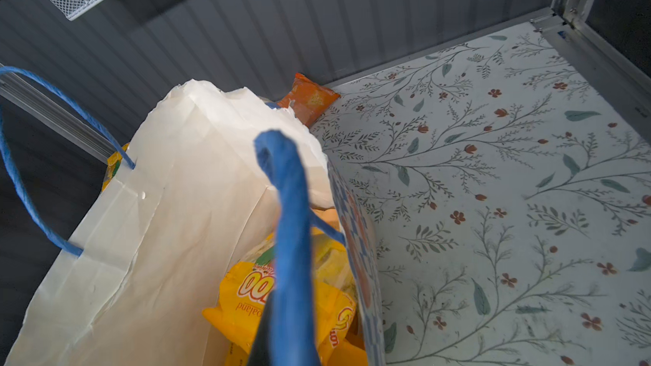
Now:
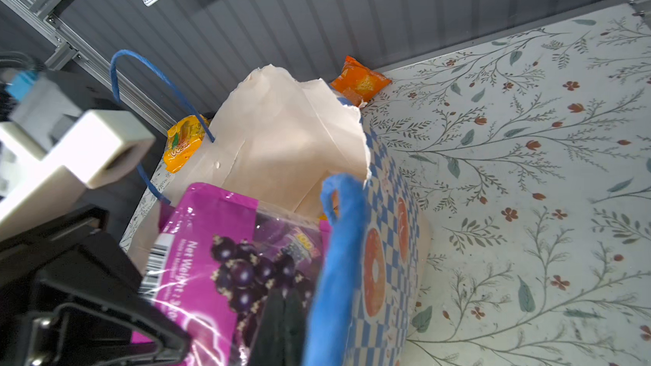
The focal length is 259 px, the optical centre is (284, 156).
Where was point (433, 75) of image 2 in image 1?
[377, 88]
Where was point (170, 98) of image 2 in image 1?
[110, 123]
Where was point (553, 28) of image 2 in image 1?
[474, 43]
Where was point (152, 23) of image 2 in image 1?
[82, 41]
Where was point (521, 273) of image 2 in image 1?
[474, 275]
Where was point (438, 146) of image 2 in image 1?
[388, 155]
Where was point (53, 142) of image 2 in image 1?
moved
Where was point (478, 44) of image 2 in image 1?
[414, 59]
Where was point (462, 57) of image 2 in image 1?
[401, 71]
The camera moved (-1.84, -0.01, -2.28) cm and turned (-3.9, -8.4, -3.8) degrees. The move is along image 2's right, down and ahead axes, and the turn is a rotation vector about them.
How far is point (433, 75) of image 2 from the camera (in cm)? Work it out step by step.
Same point in image 1: (377, 88)
Lens distortion: small
Without the rotation = (377, 88) rotated by (3.9, 8.4, 3.8) degrees = (431, 72)
Disparity in y = 72 - 75 = -3 px, too small to triangulate
Estimated depth ≈ 50.9 cm
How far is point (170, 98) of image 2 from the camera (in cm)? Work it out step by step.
Same point in image 1: (110, 123)
Lens distortion: small
Without the rotation = (110, 123) rotated by (3.9, 8.4, 3.8) degrees = (162, 99)
Disparity in x = 162 - 170 = -8 px, too small to triangulate
Estimated depth ≈ 87.3 cm
